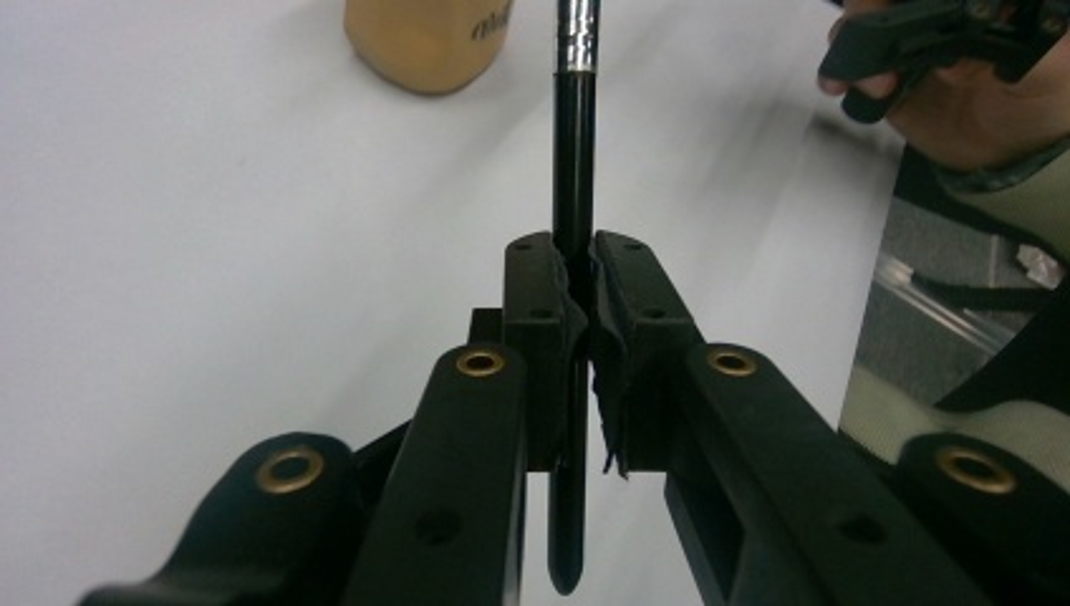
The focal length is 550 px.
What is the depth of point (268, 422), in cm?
17.7
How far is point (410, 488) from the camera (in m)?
0.051
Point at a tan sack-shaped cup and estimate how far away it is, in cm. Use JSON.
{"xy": [425, 41], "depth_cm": 24.3}
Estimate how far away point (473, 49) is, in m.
0.255
